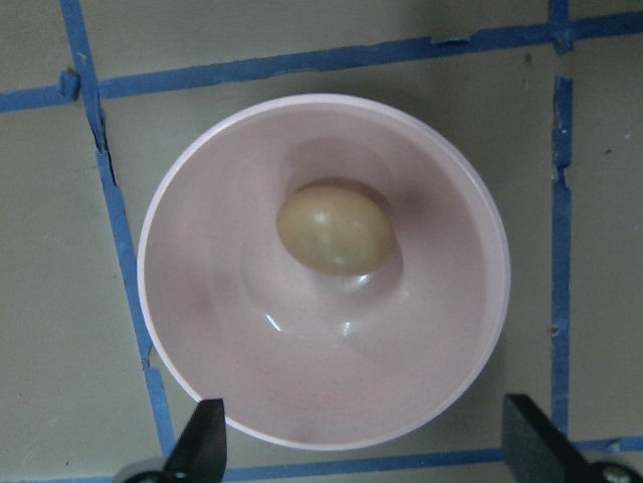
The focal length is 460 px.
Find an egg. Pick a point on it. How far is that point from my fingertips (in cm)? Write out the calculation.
Where the fingertips would meet: pixel (360, 410), depth ≈ 16.0 cm
Egg: pixel (334, 228), depth ≈ 20.7 cm
Forward = object depth − fingertip depth = 20.7 − 16.0 = 4.7 cm
Right of the fingertips ≈ -0.8 cm
Down from the fingertips ≈ -6.4 cm
Distance = √(forward² + right² + down²) = √(4.7² + (-0.8)² + (-6.4)²) = 8.0 cm
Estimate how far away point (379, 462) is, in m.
0.268
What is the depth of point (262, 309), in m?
0.241
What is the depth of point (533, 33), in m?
0.212
